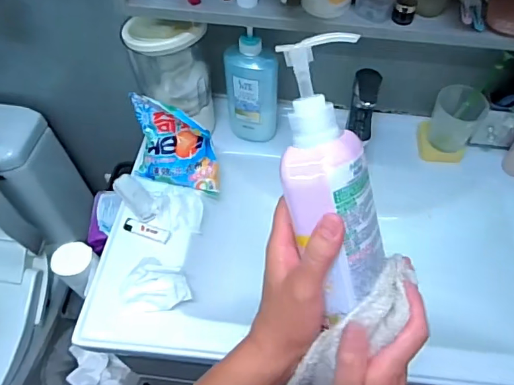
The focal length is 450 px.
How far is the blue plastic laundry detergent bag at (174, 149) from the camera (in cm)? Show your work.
Endpoints: (131, 93), (217, 194)
Real span ~ 22.7 cm
Span in pixels = sqrt((217 - 131)**2 + (194 - 93)**2) = 133 px
Depth = focal length * real span / span in pixels = 450 * 22.7 / 133 = 76.8 cm
